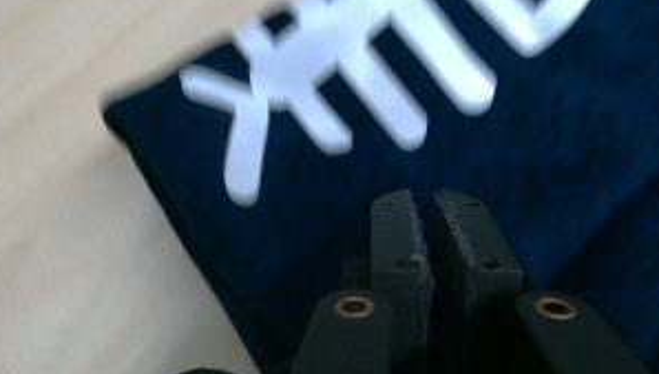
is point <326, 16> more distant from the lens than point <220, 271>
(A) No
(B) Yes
B
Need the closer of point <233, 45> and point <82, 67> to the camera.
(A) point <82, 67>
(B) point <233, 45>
B
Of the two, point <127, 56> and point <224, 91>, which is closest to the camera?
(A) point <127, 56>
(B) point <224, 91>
B
